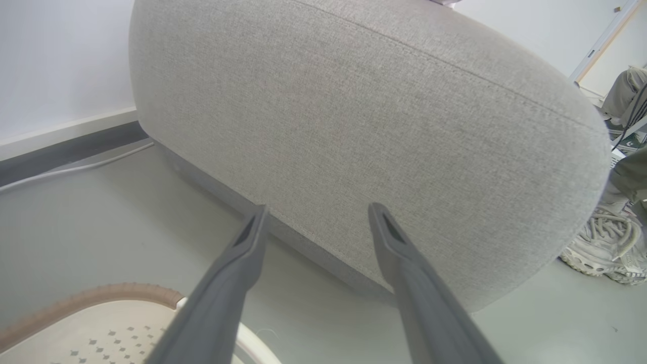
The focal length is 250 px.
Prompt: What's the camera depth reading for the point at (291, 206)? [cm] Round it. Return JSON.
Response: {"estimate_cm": 28}

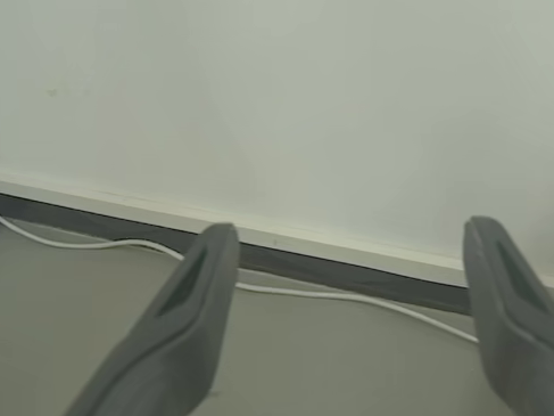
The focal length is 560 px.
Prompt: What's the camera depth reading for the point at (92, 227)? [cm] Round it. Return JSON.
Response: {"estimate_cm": 79}

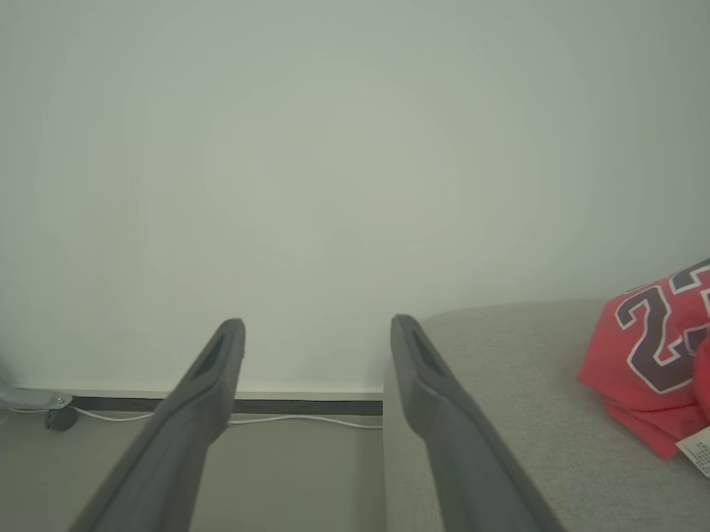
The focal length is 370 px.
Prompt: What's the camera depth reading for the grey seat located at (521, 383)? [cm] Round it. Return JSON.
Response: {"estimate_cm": 35}

